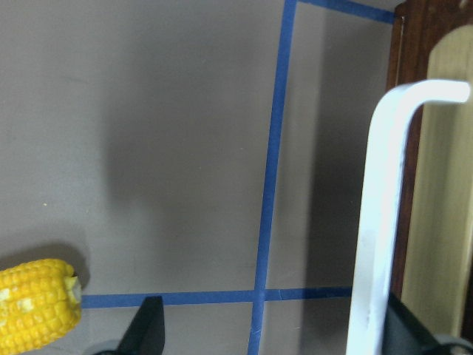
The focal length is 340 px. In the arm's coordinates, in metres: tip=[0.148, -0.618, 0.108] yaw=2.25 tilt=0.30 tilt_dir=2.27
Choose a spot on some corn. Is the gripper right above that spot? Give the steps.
Corn: at (40, 291)
Where the gripper would land: (212, 239)
Offset right in the image ≈ -0.111 m
Offset up in the image ≈ -0.008 m
Image right, in the arm's axes = (cos(yaw), sin(yaw)) = (cos(2.25), sin(2.25)) = (-0.628, 0.778)
Image up, in the arm's axes = (-sin(yaw), cos(yaw)) = (-0.778, -0.628)
Move = offset right × image right + offset up × image up = -0.111 × (-0.628, 0.778) + (-0.008) × (-0.778, -0.628) = (0.076, -0.081) m
Goal = tip + move = (0.148, -0.618) + (0.076, -0.081) = (0.224, -0.699) m
Distance to move = √(0.076² + (-0.081)²) = 0.111 m
Lined up (within 0.02 m)? 0.111 ≥ 0.02, so no
